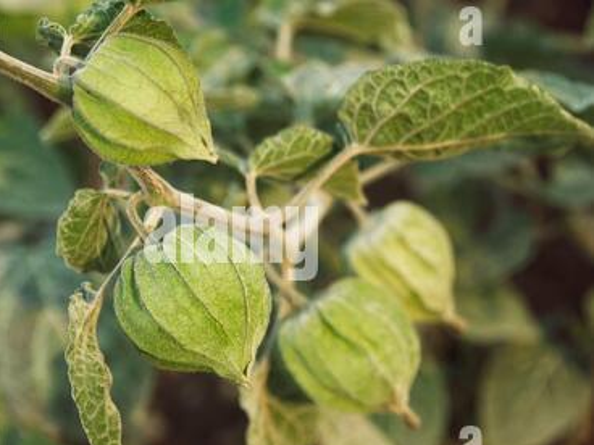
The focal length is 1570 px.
viewer distance to the green leaf at column 94, row 386 (m)	0.325
the green leaf at column 94, row 386 distance from the thin branch at column 199, row 205 (m)	0.046
the thin branch at column 199, row 205 distance from lens (m)	0.339
front-most of the spot at pixel column 141, row 279, the spot at pixel column 351, row 349	spot at pixel column 141, row 279
depth reading for the green physalis husk at column 196, row 302 (m)	0.320
